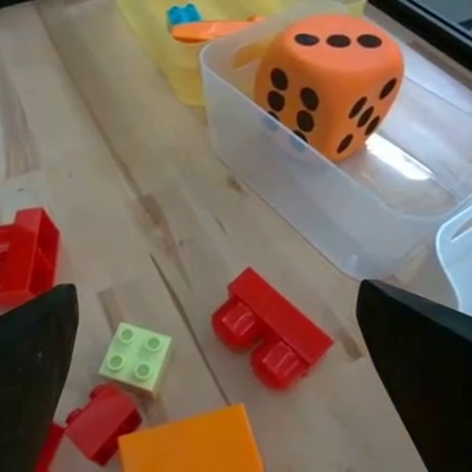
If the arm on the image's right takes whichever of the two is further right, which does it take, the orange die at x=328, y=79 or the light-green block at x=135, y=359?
the orange die
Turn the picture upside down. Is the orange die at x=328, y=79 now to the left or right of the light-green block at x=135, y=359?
left
